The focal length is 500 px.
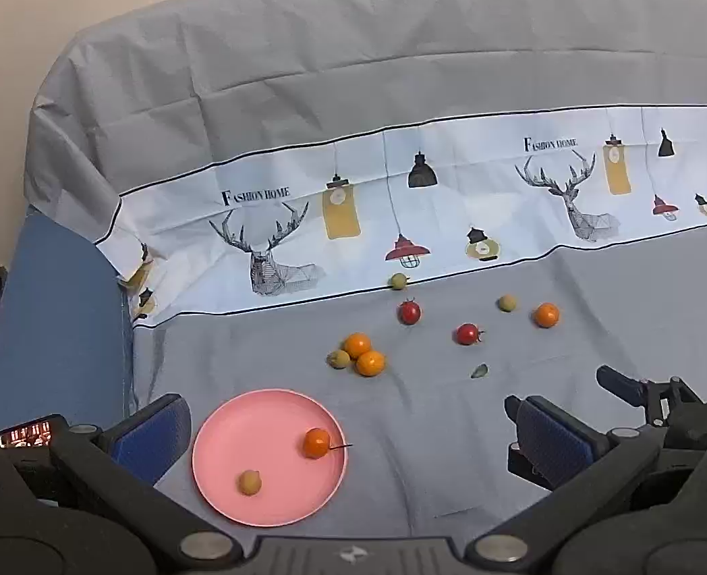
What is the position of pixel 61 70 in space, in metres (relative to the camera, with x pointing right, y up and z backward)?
(-0.477, 0.350, -0.660)

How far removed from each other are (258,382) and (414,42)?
633 mm

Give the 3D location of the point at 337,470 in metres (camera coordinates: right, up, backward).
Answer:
(-0.020, -0.231, -0.607)

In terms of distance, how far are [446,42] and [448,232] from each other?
355mm

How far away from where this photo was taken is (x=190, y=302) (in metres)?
0.82

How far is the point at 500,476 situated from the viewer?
59.9cm

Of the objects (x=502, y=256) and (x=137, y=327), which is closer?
(x=137, y=327)

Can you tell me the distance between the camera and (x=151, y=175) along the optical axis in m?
0.79

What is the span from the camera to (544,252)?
0.87m

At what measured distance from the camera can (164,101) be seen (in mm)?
741

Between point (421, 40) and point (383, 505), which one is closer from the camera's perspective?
point (383, 505)

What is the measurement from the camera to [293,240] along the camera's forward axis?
902 millimetres

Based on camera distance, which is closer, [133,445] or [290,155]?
[133,445]

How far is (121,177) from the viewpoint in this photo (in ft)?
2.51

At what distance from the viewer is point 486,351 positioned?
0.75 m

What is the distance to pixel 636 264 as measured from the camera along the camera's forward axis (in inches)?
33.54

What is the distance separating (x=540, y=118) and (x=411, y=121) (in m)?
0.29

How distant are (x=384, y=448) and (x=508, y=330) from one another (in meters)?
0.28

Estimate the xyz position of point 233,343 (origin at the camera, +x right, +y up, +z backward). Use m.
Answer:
(-0.187, -0.087, -0.768)

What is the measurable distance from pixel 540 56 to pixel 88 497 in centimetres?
103.6

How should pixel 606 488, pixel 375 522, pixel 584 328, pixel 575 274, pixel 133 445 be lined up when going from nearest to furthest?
pixel 606 488 < pixel 133 445 < pixel 375 522 < pixel 584 328 < pixel 575 274

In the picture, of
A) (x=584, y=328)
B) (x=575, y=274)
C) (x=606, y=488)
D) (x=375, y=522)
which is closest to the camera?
(x=606, y=488)

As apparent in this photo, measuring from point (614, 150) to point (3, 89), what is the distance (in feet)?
4.26
